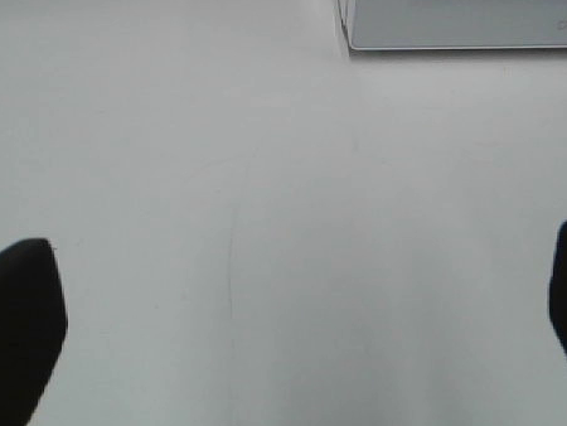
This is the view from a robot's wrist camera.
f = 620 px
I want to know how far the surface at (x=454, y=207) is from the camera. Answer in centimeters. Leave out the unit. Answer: 44.5
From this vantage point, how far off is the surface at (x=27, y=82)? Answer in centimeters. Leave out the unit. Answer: 52.7
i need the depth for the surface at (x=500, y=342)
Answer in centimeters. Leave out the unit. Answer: 38.5
